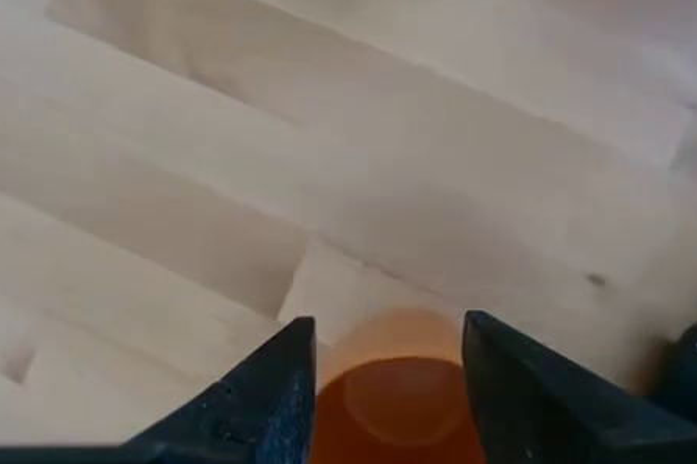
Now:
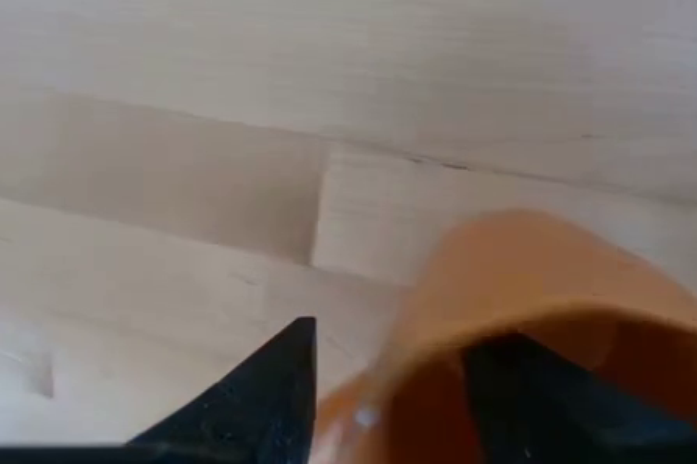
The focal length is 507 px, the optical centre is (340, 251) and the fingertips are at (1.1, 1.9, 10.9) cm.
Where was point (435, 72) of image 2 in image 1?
[387, 209]
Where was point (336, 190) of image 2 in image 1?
[306, 271]
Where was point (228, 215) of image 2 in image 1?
[223, 270]
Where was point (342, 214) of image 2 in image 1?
[306, 287]
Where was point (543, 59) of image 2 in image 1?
[456, 220]
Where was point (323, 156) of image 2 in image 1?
[303, 246]
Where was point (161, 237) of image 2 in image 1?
[165, 274]
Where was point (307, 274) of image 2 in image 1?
[271, 327]
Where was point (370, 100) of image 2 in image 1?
[340, 215]
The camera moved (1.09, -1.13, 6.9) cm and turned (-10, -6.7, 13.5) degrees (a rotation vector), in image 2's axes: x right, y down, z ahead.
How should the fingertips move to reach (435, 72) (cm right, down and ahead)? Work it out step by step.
Match in image 1: (387, 209)
Lens distortion: small, but the parallax is too slight for a reliable depth
Depth by eye ≈ 15.9 cm
Right of the camera = (x - centre x) * depth / focal length = (435 - 340) * 15.9 / 507 = 3.0 cm
Down from the camera = (y - centre y) * depth / focal length = (72 - 251) * 15.9 / 507 = -5.6 cm
Offset = (right, down, depth) - fingertips = (3.0, -5.6, 15.9) - (1.1, 1.9, 10.9) = (1.9, -7.5, 5.0) cm
Between the fingers? no
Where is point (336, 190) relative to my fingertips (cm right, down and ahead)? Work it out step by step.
Match in image 1: (306, 271)
Lens distortion: small
Without the rotation = (306, 271) rotated by (10, 6.7, -13.5) degrees = (360, 183)
Parallax in x = 360 - 336 = 24 px
Pixels from centre = 360 - 340 = 20 px
Depth = (focal length * move right - pixels from centre * move ahead) / parallax = (507 * 1.09 - 20 * 6.9) / 24 = (552.63 - 138) / 24 = 414.63 / 24 = 17.3 cm
Right of the camera = (x - centre x) * depth / focal length = (336 - 340) * 17.3 / 507 = -0.1 cm
Down from the camera = (y - centre y) * depth / focal length = (190 - 251) * 17.3 / 507 = -2.1 cm
Offset = (right, down, depth) - fingertips = (-0.1, -2.1, 17.3) - (1.1, 1.9, 10.9) = (-1.2, -4.0, 6.4) cm
Between the fingers? no
